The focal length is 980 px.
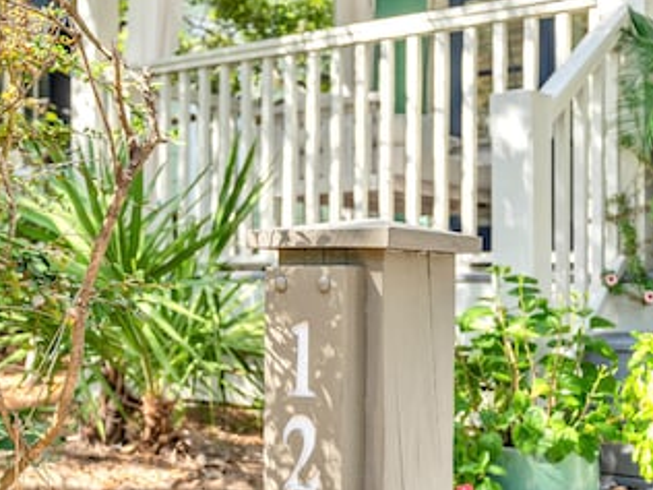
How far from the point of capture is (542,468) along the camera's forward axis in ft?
7.49

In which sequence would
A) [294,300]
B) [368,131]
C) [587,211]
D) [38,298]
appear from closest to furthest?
1. [294,300]
2. [38,298]
3. [587,211]
4. [368,131]

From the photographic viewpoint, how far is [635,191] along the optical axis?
3.48m

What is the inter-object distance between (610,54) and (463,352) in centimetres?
148

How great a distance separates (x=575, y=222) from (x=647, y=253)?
1.42 feet

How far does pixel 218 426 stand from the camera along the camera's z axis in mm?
4178

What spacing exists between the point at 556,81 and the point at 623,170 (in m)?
0.56

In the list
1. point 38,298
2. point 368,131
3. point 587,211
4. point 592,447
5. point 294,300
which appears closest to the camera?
point 294,300

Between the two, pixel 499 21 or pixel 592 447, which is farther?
pixel 499 21

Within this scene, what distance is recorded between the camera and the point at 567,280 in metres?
2.97

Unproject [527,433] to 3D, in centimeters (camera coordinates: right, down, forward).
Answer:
(48, 44, 228)

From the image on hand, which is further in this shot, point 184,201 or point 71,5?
point 184,201

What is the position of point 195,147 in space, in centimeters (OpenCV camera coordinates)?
(-63, -47, 484)

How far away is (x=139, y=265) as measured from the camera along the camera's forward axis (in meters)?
3.34

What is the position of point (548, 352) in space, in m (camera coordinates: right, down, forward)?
(0.61, 0.29, 2.64)

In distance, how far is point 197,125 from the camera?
4718 millimetres

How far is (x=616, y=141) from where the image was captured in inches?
136

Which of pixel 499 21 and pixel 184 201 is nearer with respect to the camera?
pixel 499 21

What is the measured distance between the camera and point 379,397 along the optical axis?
1229 millimetres

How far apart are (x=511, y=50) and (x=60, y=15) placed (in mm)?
4577

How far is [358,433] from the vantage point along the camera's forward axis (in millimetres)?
1230

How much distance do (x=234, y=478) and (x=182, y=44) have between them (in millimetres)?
5005

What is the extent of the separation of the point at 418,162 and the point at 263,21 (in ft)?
14.3
